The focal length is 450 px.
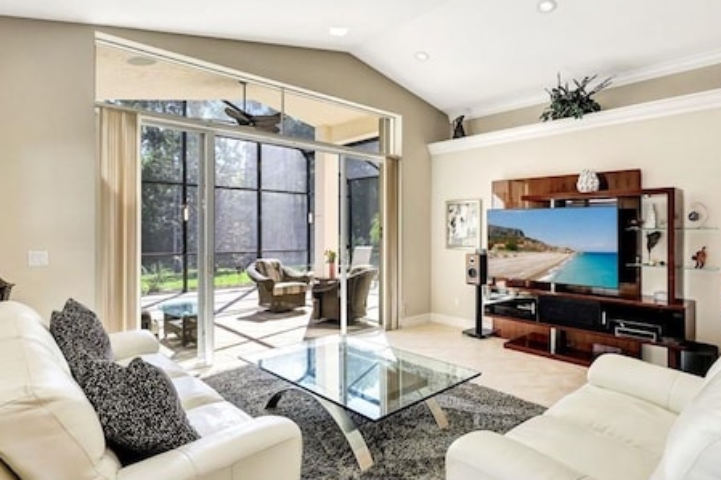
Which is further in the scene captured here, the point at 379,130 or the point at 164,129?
the point at 379,130

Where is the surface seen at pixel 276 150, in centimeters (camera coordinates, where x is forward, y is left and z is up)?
(567, 102, 113)

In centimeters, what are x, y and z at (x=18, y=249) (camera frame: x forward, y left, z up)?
(339, 243, -6)

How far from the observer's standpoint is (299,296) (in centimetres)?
611

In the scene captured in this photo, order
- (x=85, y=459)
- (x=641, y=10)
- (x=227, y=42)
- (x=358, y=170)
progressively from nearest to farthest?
(x=85, y=459) < (x=641, y=10) < (x=227, y=42) < (x=358, y=170)

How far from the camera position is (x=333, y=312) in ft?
19.0

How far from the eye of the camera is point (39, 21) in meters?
3.43

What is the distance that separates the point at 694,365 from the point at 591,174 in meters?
1.95

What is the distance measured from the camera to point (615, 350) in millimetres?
4218

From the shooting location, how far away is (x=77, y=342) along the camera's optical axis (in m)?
2.21

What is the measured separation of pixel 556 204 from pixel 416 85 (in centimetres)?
229

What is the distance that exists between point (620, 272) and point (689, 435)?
3.47m

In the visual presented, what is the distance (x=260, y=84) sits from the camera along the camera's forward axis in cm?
466

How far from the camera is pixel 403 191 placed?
19.4ft

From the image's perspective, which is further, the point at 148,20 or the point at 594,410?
the point at 148,20

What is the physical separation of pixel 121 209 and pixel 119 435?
2.77m

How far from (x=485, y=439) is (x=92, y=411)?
126 centimetres

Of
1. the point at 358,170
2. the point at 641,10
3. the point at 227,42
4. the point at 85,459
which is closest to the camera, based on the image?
the point at 85,459

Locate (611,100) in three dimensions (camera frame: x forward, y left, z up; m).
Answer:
(4.59, -2.65, 1.48)

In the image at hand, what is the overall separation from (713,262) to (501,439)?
3452 millimetres

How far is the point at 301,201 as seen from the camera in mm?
6328

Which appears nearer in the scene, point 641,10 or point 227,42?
point 641,10

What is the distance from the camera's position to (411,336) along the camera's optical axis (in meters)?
5.50
